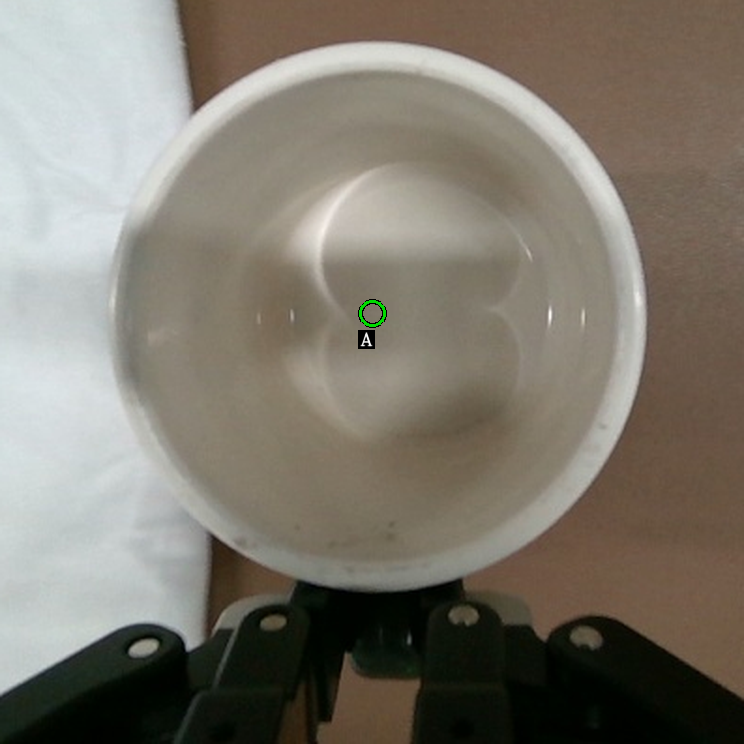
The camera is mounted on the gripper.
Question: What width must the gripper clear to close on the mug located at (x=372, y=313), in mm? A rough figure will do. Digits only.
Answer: 92

